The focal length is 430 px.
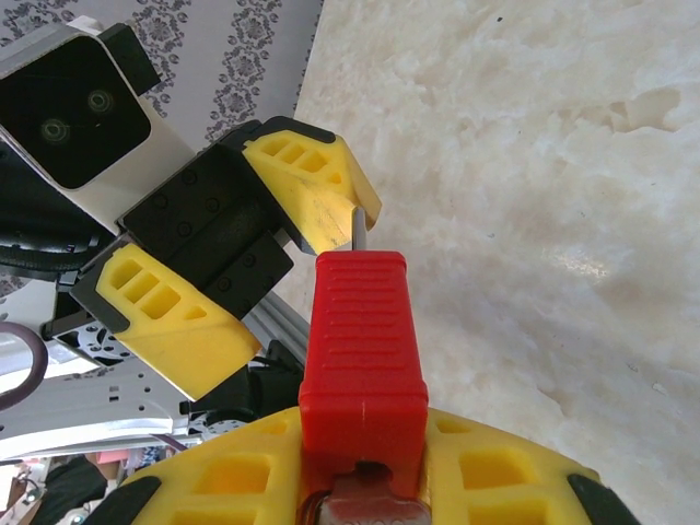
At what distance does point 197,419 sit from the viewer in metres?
0.429

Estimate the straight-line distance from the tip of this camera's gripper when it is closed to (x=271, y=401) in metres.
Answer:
0.424

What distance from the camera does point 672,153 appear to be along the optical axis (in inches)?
9.87

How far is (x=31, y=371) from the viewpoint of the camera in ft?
0.926

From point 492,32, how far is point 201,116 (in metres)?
0.480

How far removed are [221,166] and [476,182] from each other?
0.245 meters

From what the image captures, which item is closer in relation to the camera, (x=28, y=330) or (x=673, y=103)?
(x=673, y=103)

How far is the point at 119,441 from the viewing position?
16.18 inches

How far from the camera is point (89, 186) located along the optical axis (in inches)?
6.23

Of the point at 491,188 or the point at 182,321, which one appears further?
the point at 491,188

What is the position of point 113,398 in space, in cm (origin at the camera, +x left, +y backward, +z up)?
(22.4, -40.3, -12.4)

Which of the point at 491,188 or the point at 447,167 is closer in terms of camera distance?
the point at 491,188

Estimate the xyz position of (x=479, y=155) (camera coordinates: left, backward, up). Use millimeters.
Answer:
(-111, -367, 95)

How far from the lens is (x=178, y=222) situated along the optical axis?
0.179 meters

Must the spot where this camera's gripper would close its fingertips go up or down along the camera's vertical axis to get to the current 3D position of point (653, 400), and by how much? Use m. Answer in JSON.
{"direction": "down", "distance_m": 0.041}

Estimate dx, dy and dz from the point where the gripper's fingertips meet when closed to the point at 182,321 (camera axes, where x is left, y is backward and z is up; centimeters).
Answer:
(4.9, -3.1, 2.0)

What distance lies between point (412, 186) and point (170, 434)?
347 millimetres

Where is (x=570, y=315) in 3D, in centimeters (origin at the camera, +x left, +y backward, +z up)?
(-14.7, -28.6, -3.2)

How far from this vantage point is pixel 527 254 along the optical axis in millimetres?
318

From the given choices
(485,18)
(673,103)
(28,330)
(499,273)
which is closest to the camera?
(673,103)

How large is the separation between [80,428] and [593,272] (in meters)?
0.436

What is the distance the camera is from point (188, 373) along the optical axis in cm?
12.9

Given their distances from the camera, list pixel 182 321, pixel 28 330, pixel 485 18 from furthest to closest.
pixel 485 18, pixel 28 330, pixel 182 321

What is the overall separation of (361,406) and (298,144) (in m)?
0.122

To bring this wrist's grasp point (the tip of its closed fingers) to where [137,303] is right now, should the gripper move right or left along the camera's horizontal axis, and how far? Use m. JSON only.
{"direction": "left", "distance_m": 0.067}

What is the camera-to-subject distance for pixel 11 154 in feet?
0.667

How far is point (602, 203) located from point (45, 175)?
300 mm
